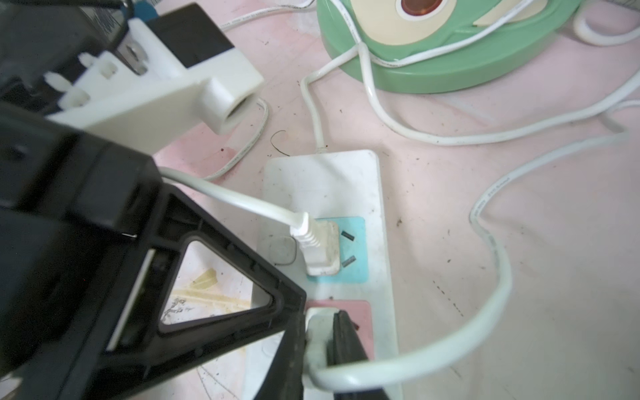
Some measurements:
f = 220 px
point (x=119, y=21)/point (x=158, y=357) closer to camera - Point (x=158, y=357)
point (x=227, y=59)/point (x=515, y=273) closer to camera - Point (x=227, y=59)
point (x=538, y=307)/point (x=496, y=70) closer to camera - Point (x=538, y=307)
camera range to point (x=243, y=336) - 9.4 cm
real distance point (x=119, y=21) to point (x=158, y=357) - 12.3 cm
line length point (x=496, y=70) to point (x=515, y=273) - 13.4 cm
